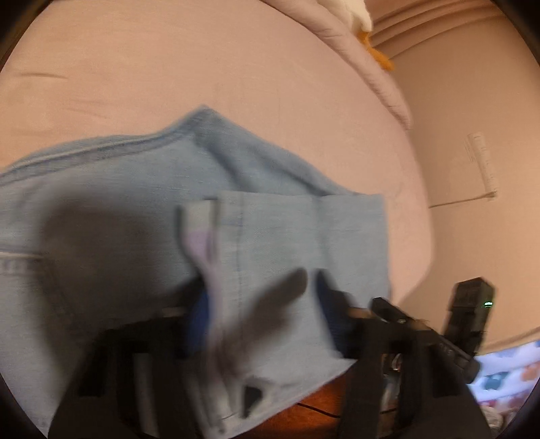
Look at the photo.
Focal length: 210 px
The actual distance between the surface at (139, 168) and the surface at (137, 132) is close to 33 mm.
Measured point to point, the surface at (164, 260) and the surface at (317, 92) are 315 mm apart.
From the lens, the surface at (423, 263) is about 526 mm away.
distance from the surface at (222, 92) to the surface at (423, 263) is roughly 699 mm
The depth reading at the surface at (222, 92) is 160 mm.
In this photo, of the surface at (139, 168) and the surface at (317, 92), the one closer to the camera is the surface at (139, 168).
